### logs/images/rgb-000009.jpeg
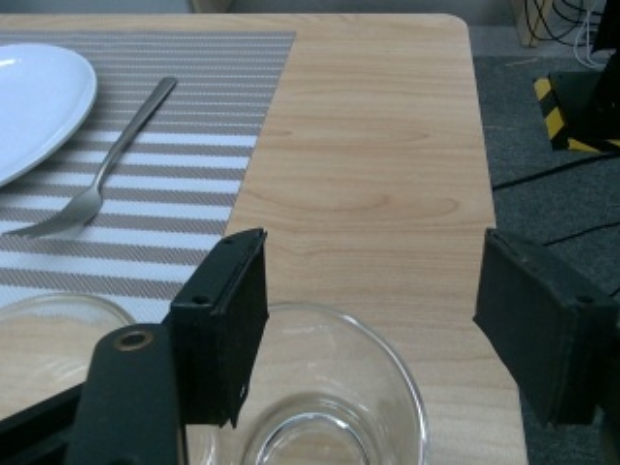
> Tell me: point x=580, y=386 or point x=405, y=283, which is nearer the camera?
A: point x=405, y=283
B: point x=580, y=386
B
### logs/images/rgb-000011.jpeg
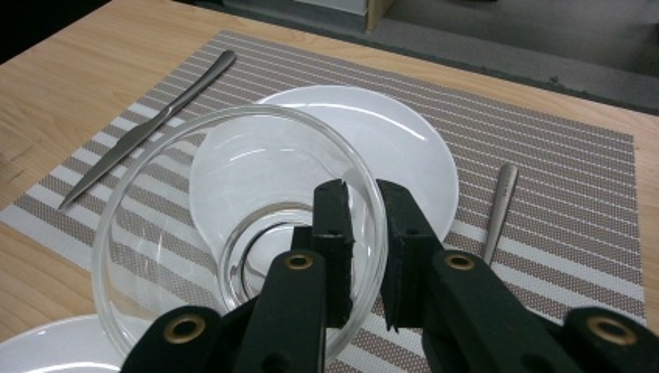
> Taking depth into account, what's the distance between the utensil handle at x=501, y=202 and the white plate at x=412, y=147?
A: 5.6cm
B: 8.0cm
B
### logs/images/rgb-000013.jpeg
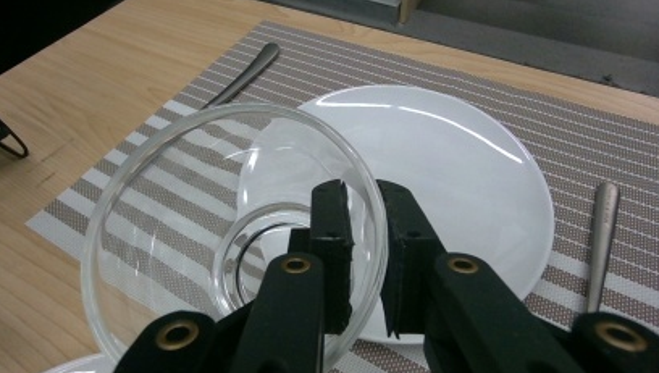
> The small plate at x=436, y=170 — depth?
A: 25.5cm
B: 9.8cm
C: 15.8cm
A
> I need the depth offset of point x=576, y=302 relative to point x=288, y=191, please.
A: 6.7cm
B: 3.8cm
B
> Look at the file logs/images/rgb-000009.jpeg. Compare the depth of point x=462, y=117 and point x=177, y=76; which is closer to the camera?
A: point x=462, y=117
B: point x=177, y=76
A
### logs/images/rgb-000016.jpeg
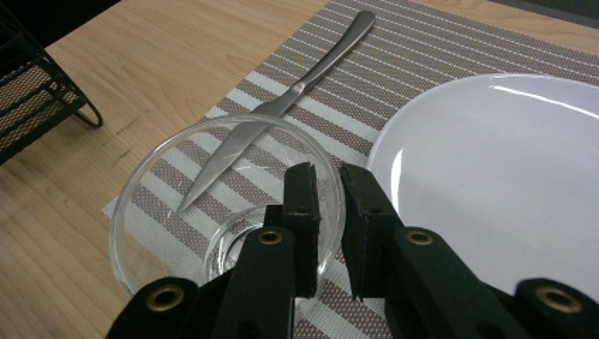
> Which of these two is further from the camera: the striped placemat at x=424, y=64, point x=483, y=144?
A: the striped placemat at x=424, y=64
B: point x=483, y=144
A
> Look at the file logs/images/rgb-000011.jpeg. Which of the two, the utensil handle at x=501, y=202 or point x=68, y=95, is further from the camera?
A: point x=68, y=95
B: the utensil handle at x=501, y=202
A
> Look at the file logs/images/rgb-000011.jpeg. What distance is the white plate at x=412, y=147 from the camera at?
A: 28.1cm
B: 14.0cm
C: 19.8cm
A
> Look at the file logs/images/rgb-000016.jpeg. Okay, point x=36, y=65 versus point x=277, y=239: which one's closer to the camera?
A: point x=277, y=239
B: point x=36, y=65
A
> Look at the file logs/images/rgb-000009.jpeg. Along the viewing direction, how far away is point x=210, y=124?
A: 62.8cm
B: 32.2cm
B
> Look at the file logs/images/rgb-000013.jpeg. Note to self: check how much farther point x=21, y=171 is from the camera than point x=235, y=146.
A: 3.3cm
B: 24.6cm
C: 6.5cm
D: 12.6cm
D
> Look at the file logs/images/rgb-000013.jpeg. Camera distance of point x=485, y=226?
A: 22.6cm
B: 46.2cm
A
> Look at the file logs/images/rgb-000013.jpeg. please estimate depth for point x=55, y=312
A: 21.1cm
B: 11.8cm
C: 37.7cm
A
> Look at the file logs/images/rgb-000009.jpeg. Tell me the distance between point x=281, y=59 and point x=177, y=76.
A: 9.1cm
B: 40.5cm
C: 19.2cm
A
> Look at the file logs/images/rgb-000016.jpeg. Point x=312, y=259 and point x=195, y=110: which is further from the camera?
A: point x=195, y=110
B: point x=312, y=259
A
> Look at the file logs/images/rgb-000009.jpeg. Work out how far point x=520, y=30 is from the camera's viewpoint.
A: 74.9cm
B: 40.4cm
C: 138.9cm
C
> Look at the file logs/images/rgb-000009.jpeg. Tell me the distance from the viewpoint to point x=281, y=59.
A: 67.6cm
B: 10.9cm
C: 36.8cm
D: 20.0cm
C
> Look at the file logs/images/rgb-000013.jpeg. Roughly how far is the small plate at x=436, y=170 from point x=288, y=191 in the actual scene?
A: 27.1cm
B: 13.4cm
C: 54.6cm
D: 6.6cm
B
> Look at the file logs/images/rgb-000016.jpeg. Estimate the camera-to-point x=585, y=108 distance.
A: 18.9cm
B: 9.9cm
A
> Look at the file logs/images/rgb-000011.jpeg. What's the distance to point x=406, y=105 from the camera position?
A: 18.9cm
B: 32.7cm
B
